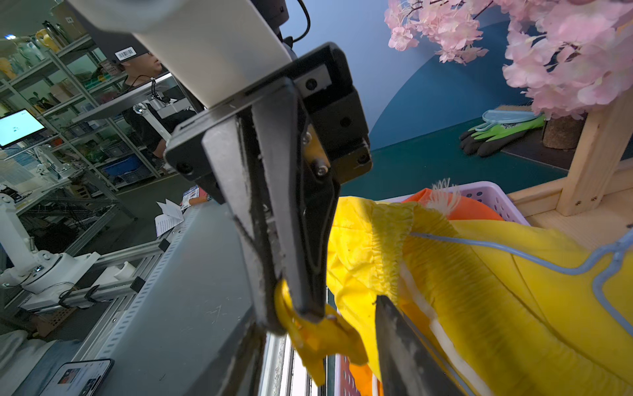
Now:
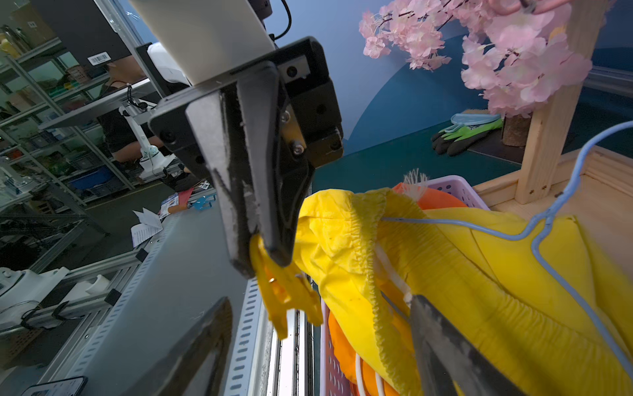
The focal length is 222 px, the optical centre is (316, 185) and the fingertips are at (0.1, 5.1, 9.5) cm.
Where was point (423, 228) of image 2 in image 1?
[454, 247]
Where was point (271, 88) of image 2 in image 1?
[289, 111]
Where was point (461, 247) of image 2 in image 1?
[500, 275]
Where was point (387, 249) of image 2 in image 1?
[412, 267]
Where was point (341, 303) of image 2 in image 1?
[358, 318]
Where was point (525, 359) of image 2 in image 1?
out of view
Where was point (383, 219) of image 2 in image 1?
[409, 236]
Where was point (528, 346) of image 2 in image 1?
out of view
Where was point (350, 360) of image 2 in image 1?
[366, 379]
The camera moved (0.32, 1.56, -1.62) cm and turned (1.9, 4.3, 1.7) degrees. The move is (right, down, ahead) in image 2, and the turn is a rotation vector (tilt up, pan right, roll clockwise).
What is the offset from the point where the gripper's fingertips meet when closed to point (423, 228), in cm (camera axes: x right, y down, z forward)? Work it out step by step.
In image 1: (454, 247)
Lens distortion: small
Without the rotation = (454, 247) rotated by (-1.9, -4.3, -1.7) degrees = (435, 248)
Disparity in y = 248 − 228 = 20 px
Pixels from centre = 248 − 185 = 63 px
Depth = (focal length × move down − pixels from centre × move ahead) / disparity = (222 × 1.56 − 63 × (-1.62)) / 20 = (346.32 − (-102.06)) / 20 = 448.38 / 20 = 22.4 cm
Right of the camera ≈ 10.8 cm
Down from the camera ≈ 4.0 cm
From the fingertips = (right, down, depth) − fingertips = (10.8, 4.0, 22.4) − (0.1, 5.1, 9.5) = (10.7, -1.1, 12.9) cm
Is that point where the fingertips would close? no
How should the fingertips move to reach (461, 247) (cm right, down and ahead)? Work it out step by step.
In image 1: (500, 275)
Lens distortion: small
Without the rotation = (500, 275) rotated by (-1.9, -4.3, -1.7) degrees = (478, 273)
Disparity in y = 273 − 247 = 26 px
Pixels from centre = 273 − 185 = 88 px
Depth = (focal length × move down − pixels from centre × move ahead) / disparity = (222 × 1.56 − 88 × (-1.62)) / 26 = (346.32 − (-142.56)) / 26 = 488.88 / 26 = 18.8 cm
Right of the camera ≈ 12.3 cm
Down from the camera ≈ 4.9 cm
From the fingertips = (right, down, depth) − fingertips = (12.3, 4.9, 18.8) − (0.1, 5.1, 9.5) = (12.2, -0.2, 9.3) cm
Is that point where the fingertips would close? no
